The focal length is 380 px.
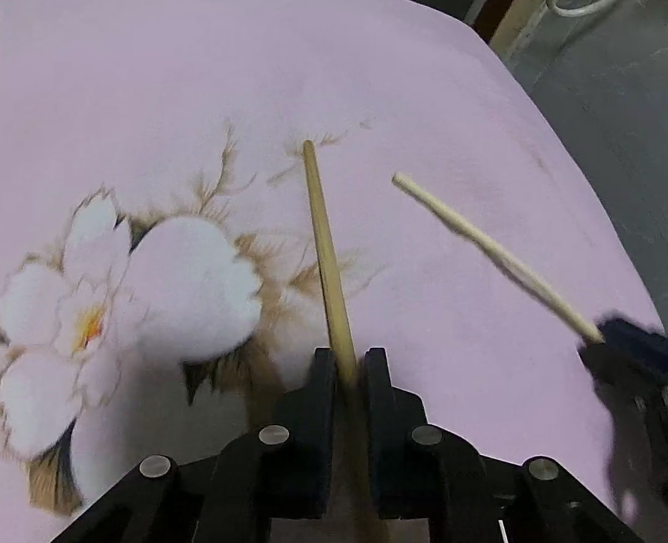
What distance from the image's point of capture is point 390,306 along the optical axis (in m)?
0.14

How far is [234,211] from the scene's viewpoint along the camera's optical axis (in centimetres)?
13.8

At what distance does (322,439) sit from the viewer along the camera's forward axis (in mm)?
81

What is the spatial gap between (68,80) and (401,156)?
17.8cm

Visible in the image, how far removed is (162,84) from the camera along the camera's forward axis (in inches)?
6.17

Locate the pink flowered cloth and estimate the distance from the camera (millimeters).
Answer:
(156, 92), 154 millimeters

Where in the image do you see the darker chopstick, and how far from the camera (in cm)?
(324, 242), 14.3 cm

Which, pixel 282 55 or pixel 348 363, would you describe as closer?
pixel 348 363

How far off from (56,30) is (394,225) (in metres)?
0.24

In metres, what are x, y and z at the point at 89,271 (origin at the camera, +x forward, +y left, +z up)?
(0.112, 0.084, -0.001)

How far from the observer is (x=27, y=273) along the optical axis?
4.16 inches

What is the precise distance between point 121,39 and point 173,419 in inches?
7.94

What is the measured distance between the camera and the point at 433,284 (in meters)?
0.15

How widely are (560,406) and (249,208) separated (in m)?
0.15

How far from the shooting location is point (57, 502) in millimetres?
77

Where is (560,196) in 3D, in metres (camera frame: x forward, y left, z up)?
(0.195, -0.133, 0.044)

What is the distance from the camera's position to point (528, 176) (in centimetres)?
19.4

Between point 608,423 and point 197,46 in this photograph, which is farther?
point 197,46

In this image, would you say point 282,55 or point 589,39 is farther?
point 589,39
